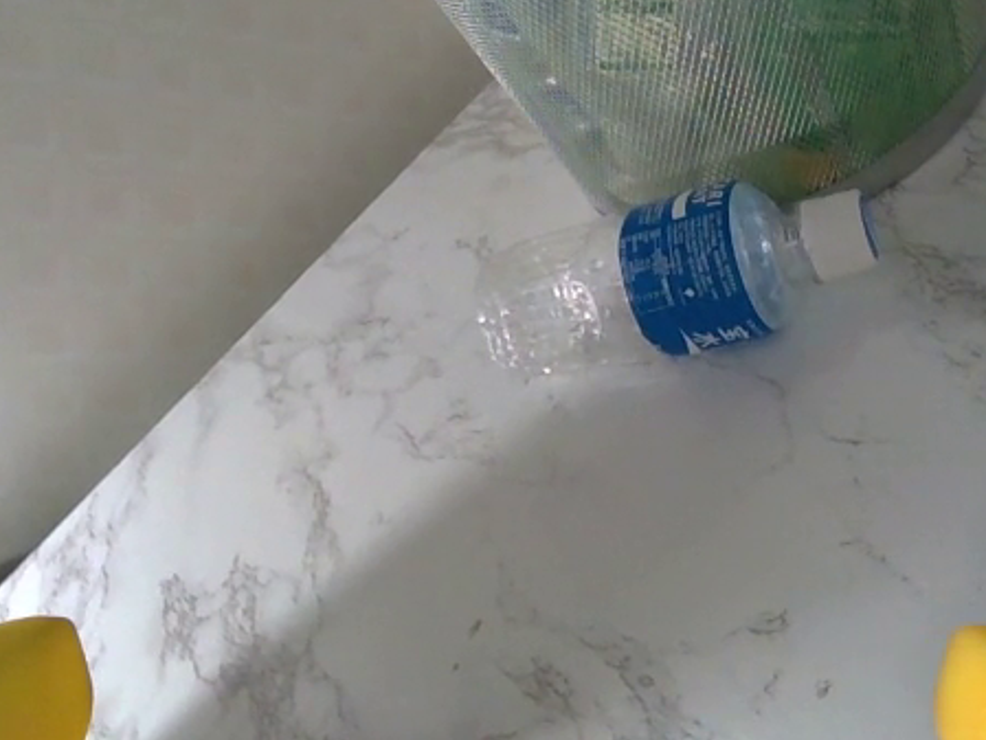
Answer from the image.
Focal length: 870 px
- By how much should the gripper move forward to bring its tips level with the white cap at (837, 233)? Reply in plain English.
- Ignoring sideways offset, the white cap at (837, 233) is ahead of the fingertips along the gripper's pointing direction by 22.9 cm.
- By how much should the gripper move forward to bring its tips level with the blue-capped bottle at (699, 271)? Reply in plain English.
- Ignoring sideways offset, the blue-capped bottle at (699, 271) is ahead of the fingertips along the gripper's pointing direction by 23.2 cm.
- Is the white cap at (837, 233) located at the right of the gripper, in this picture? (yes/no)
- yes
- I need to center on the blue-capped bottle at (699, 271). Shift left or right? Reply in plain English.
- Aligning the TCP with the blue-capped bottle at (699, 271) requires a shift to the right.
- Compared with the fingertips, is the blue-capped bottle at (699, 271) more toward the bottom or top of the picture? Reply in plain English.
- The blue-capped bottle at (699, 271) is closer to the top edge than the fingertips.
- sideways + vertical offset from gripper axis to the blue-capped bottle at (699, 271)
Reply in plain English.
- To line the gripper up with the blue-capped bottle at (699, 271) in its own frame, it should move 6.8 cm right and 4.0 cm down.
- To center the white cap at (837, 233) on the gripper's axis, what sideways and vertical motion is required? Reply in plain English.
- In gripper coordinates, pointing the fingers straight at the white cap at (837, 233) calls for a shift of 11.6 cm right and 2.5 cm down.
